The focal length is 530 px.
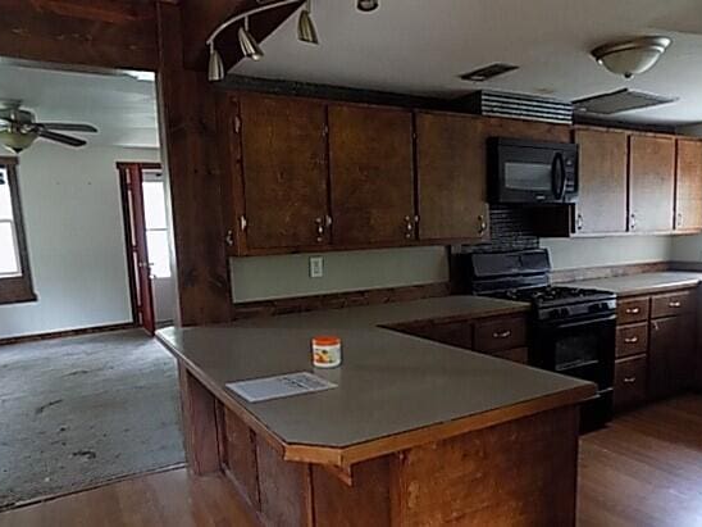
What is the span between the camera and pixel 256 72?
295 cm

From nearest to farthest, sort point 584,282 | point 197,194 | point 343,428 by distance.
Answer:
point 343,428
point 197,194
point 584,282

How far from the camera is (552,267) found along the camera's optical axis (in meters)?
4.24

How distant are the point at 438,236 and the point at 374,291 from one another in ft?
1.80

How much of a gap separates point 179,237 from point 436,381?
155cm

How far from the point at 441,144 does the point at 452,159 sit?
132 mm

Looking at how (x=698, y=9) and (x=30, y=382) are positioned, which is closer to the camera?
(x=698, y=9)

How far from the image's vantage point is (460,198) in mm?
3413

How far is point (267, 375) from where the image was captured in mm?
1826

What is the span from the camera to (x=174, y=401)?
418 centimetres

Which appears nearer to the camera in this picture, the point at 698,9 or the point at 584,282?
the point at 698,9

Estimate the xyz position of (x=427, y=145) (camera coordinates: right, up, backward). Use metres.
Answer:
(0.47, 0.72, -3.25)

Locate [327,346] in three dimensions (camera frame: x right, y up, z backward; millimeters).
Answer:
(-85, -299, -1899)

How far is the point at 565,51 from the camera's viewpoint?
2.72 meters

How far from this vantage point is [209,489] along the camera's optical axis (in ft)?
8.85

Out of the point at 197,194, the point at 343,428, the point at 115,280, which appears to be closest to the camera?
the point at 343,428

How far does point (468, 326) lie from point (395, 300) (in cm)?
64

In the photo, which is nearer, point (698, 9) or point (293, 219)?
point (698, 9)

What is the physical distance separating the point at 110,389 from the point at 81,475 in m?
1.69

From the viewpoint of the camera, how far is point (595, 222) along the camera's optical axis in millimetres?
3970

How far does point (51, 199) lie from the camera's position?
658 centimetres

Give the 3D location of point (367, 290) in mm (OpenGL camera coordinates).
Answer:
(104, -175, -3446)

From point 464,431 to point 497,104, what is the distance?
2750 millimetres
